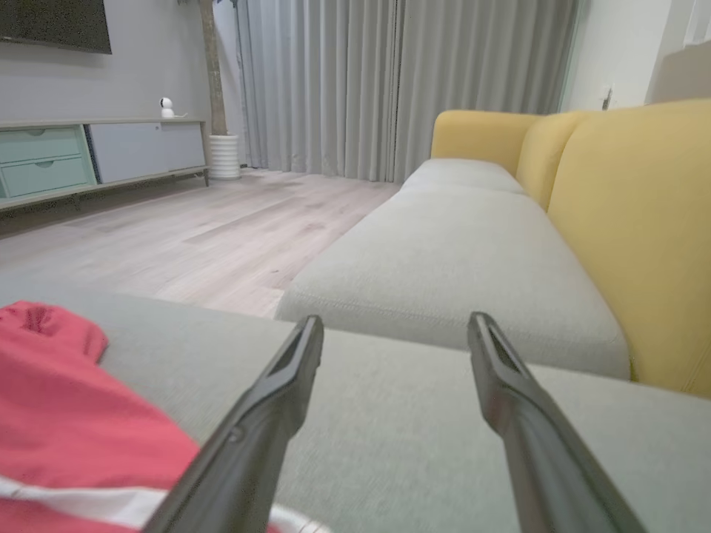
point 575,414 camera distance (metres): 0.29
deeper object, point 329,78 vs point 81,159: point 329,78
true distance point 48,418 to point 329,78 (metres): 3.79
point 295,366 camera distance (metres): 0.09
point 670,78 observed depth (metres): 1.21
point 43,47 range from camera (metres): 2.14
point 48,418 camera range (metres): 0.24
